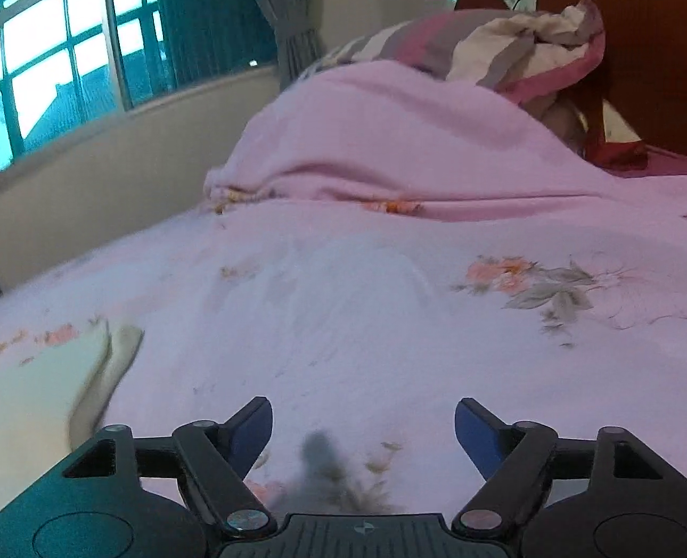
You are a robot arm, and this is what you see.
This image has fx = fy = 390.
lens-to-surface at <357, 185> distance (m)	0.465
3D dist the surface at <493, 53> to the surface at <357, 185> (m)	0.267
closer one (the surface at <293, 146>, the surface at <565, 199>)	surface at <565, 199>
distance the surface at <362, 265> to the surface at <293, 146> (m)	0.247
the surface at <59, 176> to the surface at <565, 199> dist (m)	1.894
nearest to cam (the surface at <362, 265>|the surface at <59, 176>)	surface at <362, 265>
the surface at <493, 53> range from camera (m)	0.442
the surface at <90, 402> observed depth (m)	0.225
